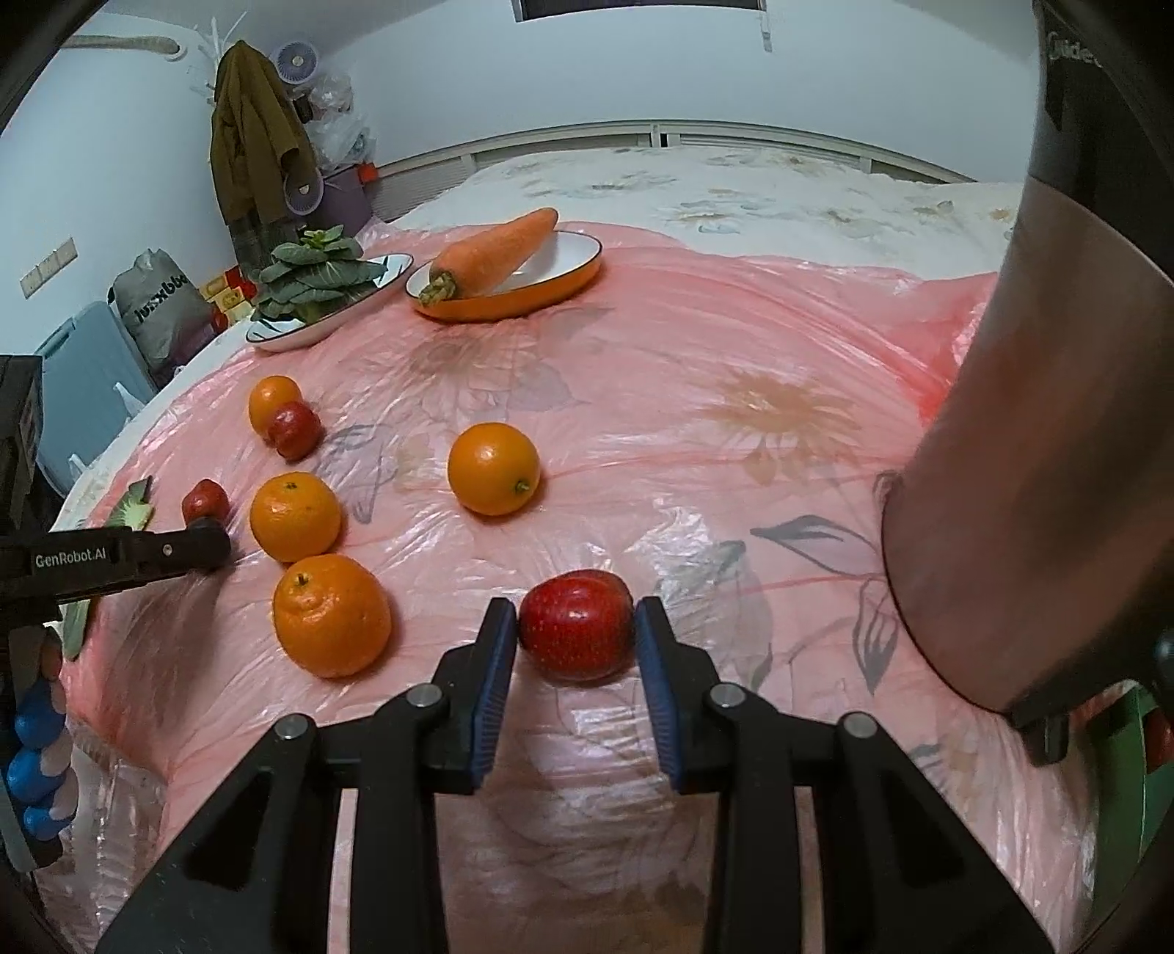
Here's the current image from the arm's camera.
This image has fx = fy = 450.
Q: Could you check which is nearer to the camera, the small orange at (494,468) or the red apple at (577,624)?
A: The red apple
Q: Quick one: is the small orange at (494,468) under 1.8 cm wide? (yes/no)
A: No
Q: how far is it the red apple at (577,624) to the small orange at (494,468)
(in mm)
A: About 76 mm
